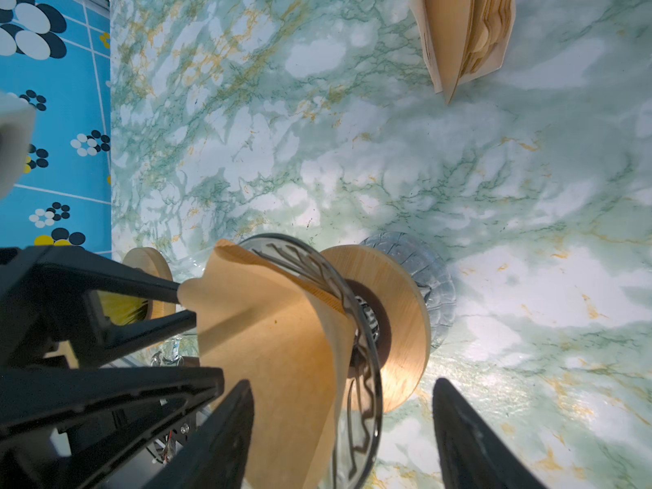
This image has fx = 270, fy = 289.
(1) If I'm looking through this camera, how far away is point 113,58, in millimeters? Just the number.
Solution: 599
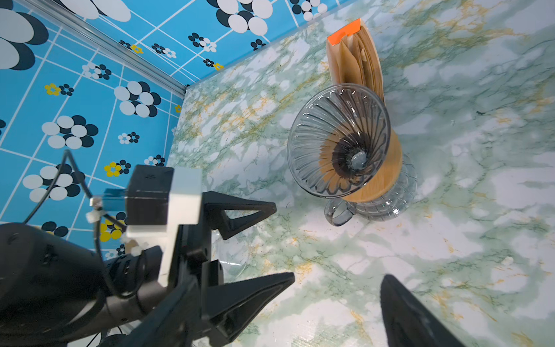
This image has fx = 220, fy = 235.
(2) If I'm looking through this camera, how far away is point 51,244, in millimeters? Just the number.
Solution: 167
